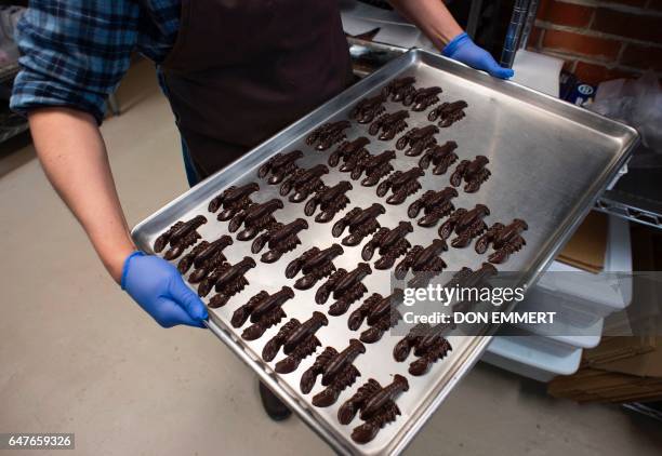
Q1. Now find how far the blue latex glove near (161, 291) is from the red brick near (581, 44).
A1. Around 111.2 centimetres.

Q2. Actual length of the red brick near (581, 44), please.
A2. Around 18.0 centimetres.

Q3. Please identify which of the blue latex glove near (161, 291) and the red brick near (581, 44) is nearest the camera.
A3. The blue latex glove.

